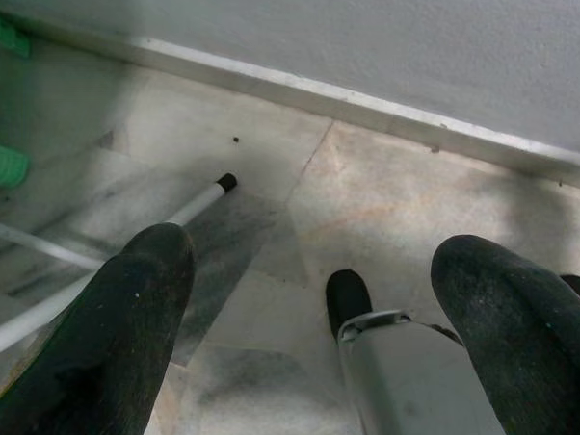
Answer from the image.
- Could you estimate how far the marble floor at (402, 205) is from the camera, in metres? No need to be exact.
- about 0.64 meters
- Could you estimate how far the spot at pixel (193, 412) is from the camera, in metres? No need to be exact.
- about 0.62 meters
- Could you estimate how far the spot at pixel (206, 276) is from the camera, in metres? No need to be exact.
- about 0.67 meters
- Could you estimate how far the spot at pixel (65, 169) is from the camera, in metres? No need to be exact.
- about 0.80 meters
- Could you estimate how far the spot at pixel (210, 166) is from the camera, in metres? No need to be exact.
- about 0.70 meters
- Could you estimate how far the spot at pixel (263, 142) is from the camera, in metres? No need to be exact.
- about 0.69 meters
- Which is the more faraway one, the spot at pixel (485, 114) or the spot at pixel (436, 202)?
- the spot at pixel (436, 202)
